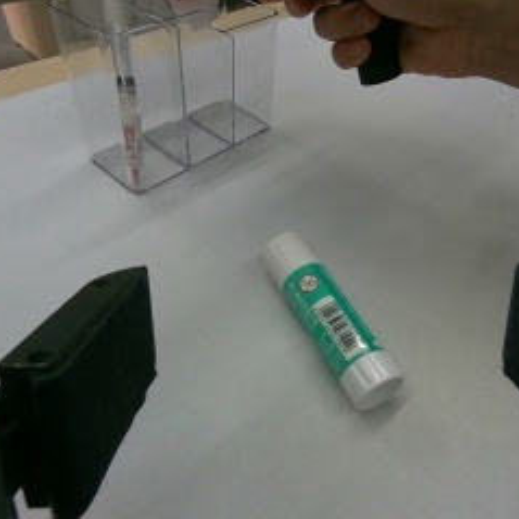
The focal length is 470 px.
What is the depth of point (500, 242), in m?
0.30
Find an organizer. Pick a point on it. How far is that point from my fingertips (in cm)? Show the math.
Where the fingertips would meet: pixel (335, 285), depth ≈ 11.2 cm
Organizer: pixel (170, 66), depth ≈ 26.5 cm
Ahead = object depth - fingertip depth = 26.5 - 11.2 = 15.3 cm
Right of the fingertips ≈ -7.9 cm
Down from the fingertips ≈ -11.5 cm
Total distance = √(ahead² + right² + down²) = √(15.3² + (-7.9)² + (-11.5)²) = 20.7 cm
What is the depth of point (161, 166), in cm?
30.2
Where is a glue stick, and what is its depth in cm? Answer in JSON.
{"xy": [365, 370], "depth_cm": 19.8}
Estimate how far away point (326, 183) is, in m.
0.33
